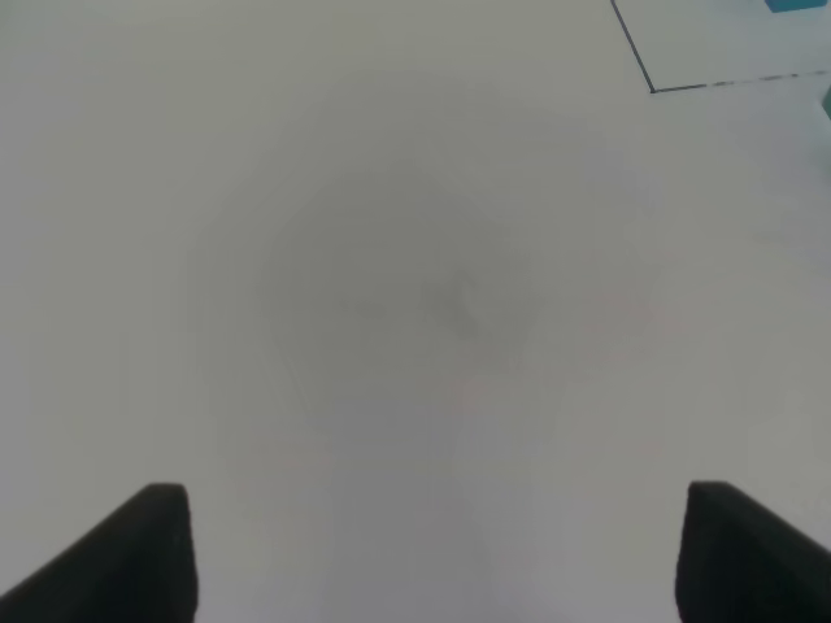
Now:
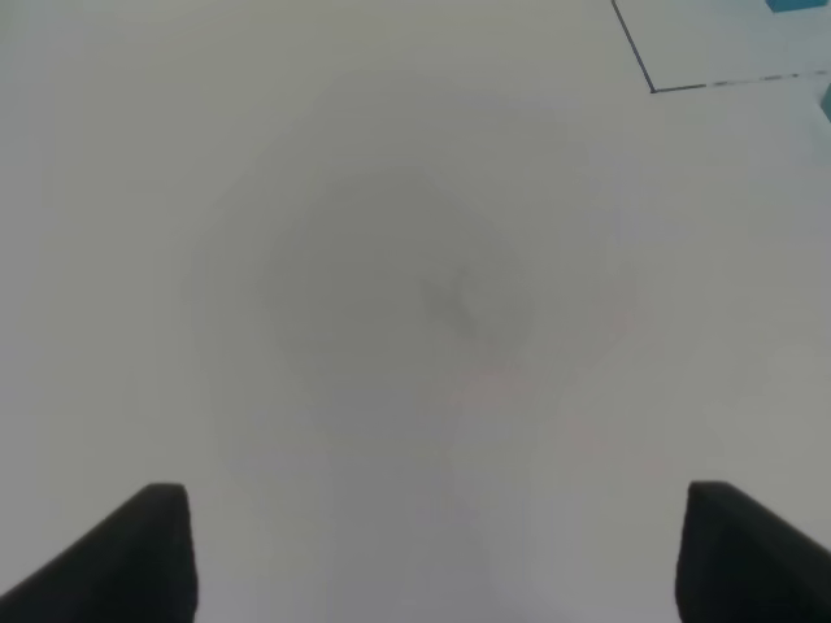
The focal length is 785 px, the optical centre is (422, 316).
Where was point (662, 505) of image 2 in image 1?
[662, 506]
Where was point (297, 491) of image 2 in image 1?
[297, 492]
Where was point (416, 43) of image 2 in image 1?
[415, 43]
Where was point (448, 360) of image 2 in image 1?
[448, 361]
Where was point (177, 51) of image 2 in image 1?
[176, 50]
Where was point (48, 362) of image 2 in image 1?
[47, 363]
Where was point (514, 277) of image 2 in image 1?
[514, 277]
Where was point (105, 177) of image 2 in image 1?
[104, 176]
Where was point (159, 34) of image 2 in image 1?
[157, 33]
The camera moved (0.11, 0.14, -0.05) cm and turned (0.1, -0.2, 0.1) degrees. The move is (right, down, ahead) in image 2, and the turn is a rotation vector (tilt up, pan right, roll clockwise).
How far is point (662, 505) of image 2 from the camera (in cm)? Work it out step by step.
In image 1: (662, 506)
Lens distortion: small
Corrected for the turn = (662, 506) rotated by (-0.1, 0.2, -0.1) degrees = (665, 507)
Parallax in x = 665 - 662 = 3 px, too small to triangulate
Depth ≈ 36.5 cm
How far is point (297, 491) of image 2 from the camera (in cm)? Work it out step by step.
In image 1: (297, 492)
Lens distortion: small
Corrected for the turn = (297, 492) rotated by (-0.1, 0.2, -0.1) degrees = (300, 494)
Parallax in x = 300 - 297 = 3 px, too small to triangulate
Depth ≈ 36.5 cm
